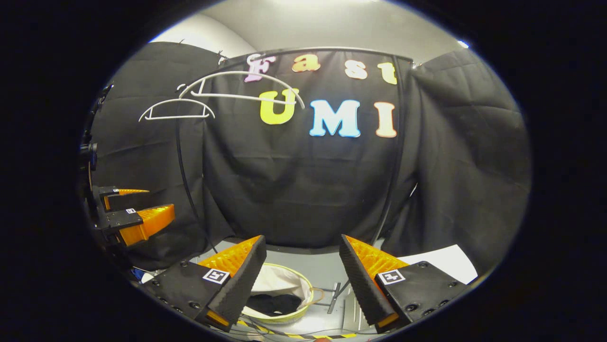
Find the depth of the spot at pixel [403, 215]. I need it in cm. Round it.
106
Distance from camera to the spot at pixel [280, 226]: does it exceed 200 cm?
Nope.
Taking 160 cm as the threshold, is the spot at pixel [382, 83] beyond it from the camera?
Nope.
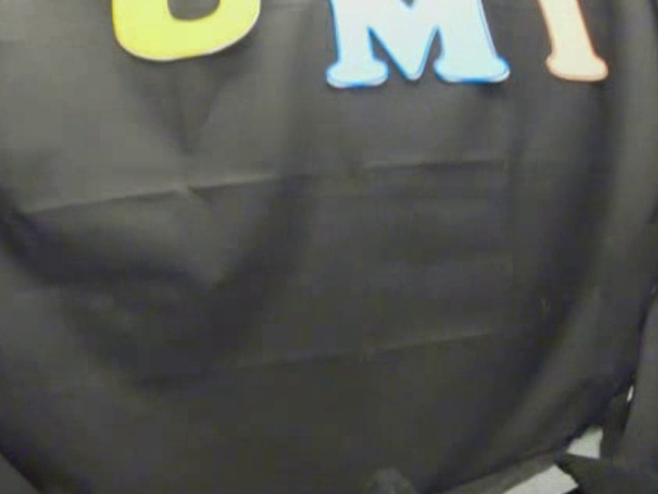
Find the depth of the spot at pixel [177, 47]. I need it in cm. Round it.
75
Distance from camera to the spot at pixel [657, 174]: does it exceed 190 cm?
Nope.
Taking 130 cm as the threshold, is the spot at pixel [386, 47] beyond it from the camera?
Nope.
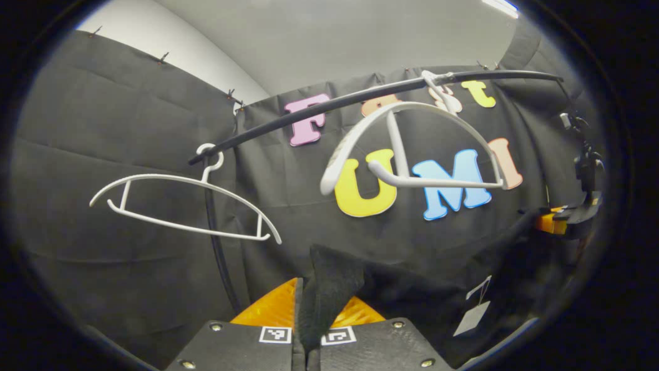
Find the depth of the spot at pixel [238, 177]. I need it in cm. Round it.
109
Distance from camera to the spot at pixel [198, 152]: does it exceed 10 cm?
Yep.
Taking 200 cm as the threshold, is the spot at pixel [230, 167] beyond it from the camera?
Nope.
